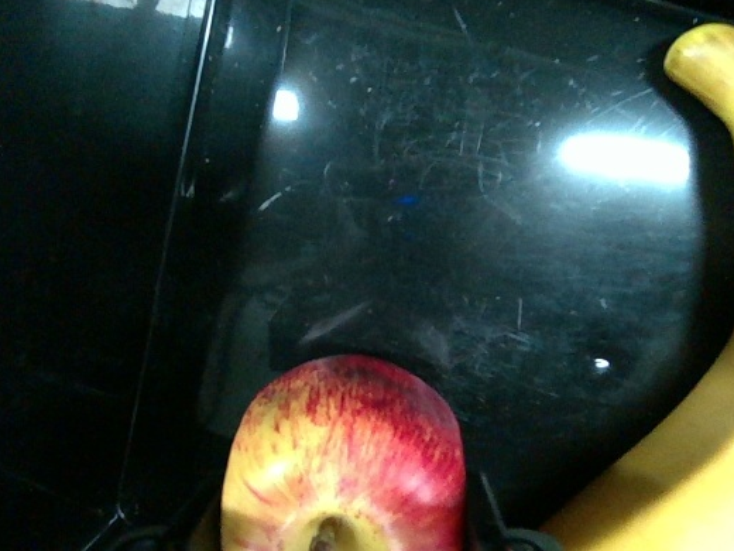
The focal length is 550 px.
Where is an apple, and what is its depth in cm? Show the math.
Pixel: (342, 490)
Opposite edges: (222, 495), (463, 501)
Apparent span = sqrt((463 - 222)^2 + (501 - 495)^2) = 241 px
Actual span ≈ 5.9 cm
Distance = focal length * actual span / apparent span = 550 * 5.9 / 241 = 13.5 cm
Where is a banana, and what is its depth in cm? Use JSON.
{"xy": [729, 474], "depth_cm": 14.6}
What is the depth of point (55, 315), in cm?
19.1
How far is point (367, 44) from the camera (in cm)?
16.3
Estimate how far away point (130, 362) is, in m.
0.192
